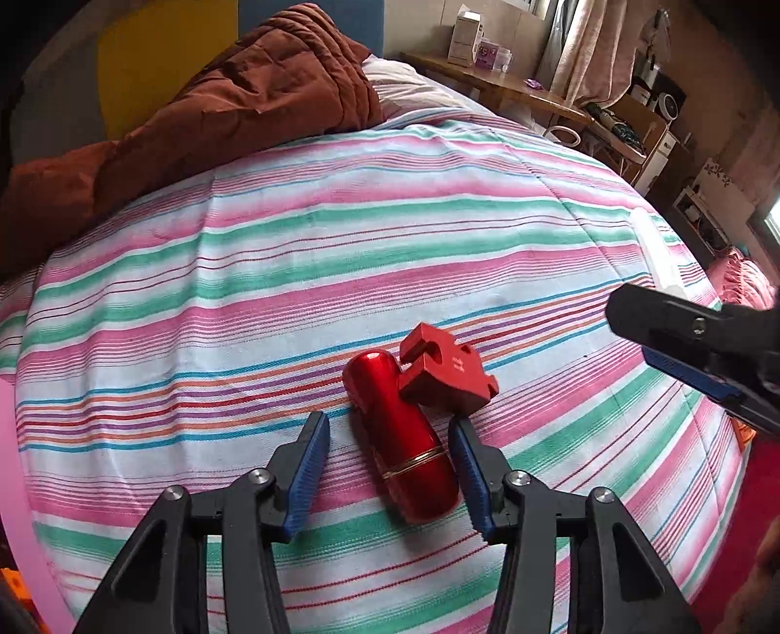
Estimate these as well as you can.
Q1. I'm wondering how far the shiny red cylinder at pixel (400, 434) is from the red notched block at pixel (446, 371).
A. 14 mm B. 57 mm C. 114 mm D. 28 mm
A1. D

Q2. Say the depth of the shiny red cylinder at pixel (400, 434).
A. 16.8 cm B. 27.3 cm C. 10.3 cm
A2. C

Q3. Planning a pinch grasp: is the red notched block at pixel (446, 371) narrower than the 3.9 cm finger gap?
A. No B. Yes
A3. B

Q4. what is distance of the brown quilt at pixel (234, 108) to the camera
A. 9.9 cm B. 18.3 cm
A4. B

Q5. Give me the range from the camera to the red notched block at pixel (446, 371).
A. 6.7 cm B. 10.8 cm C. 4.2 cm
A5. B

